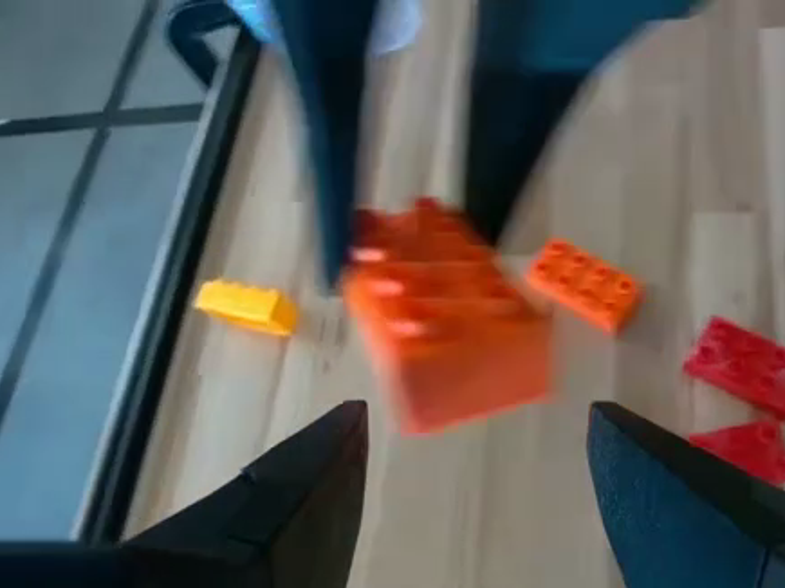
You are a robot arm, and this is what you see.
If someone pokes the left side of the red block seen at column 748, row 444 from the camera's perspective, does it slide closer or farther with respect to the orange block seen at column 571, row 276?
farther

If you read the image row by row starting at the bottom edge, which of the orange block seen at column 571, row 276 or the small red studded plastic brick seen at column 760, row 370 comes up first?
the small red studded plastic brick

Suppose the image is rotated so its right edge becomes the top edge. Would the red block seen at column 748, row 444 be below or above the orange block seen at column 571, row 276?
above

